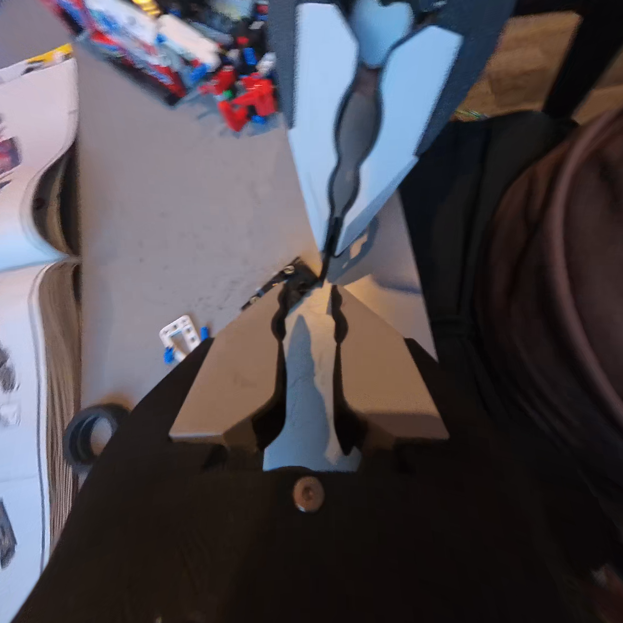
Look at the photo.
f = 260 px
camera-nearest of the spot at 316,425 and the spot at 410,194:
The spot at 316,425
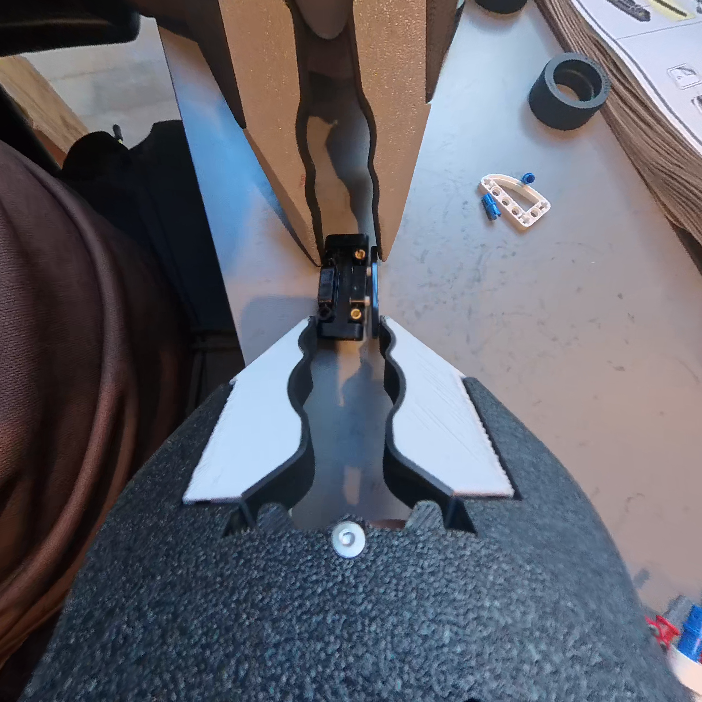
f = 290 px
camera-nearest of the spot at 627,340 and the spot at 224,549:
The spot at 224,549
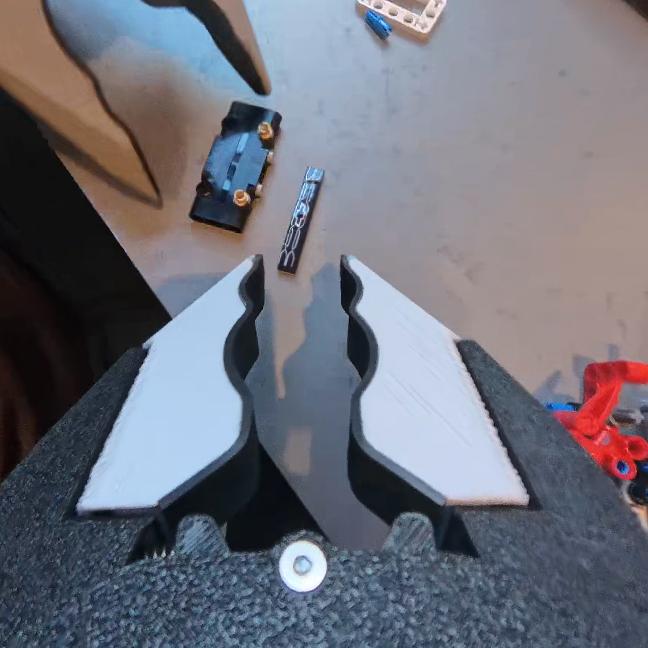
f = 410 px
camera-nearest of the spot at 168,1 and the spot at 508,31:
The spot at 168,1
